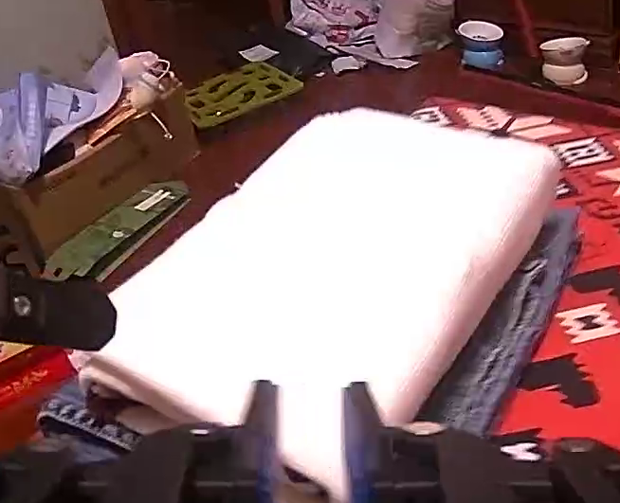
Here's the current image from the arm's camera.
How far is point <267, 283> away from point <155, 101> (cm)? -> That's roughly 127.4 centimeters.
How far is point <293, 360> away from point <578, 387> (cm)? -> That's roughly 14.4 centimeters.
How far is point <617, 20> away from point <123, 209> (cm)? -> That's roughly 128.5 centimeters.
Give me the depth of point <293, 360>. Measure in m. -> It's 0.250 meters away.
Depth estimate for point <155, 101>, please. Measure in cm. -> Somewhere near 147.2 centimeters.
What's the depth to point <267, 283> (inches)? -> Approximately 11.2 inches.
